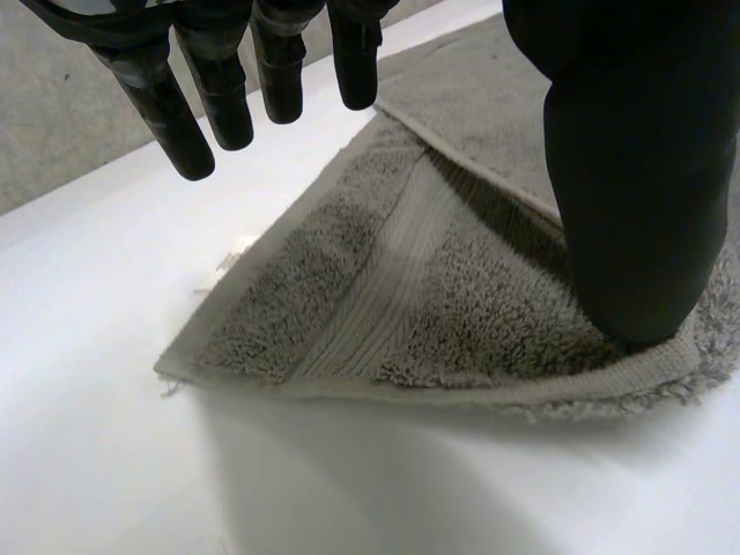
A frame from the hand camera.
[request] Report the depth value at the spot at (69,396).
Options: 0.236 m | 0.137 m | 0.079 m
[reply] 0.236 m
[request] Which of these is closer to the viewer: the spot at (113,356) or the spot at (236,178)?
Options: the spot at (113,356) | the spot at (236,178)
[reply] the spot at (113,356)
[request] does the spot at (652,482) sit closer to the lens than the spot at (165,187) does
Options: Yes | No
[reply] Yes
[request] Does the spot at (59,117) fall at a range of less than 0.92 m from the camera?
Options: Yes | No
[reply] Yes
